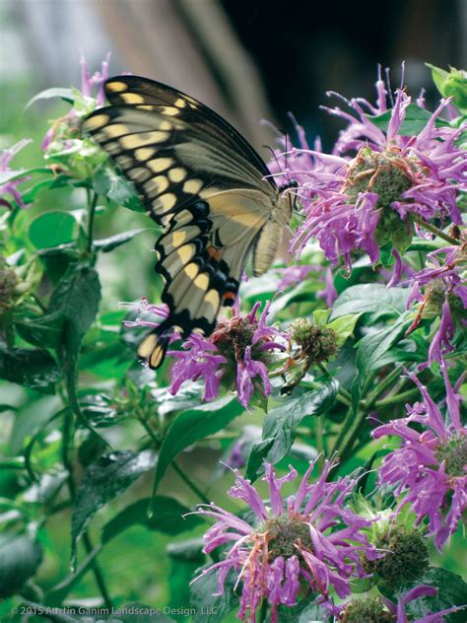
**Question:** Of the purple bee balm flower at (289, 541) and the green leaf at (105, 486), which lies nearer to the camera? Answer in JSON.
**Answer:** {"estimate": "purple bee balm flower"}

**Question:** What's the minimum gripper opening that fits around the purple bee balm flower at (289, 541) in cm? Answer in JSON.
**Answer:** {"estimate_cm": 4.9}

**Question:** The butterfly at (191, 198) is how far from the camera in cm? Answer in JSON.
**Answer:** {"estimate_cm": 40.4}

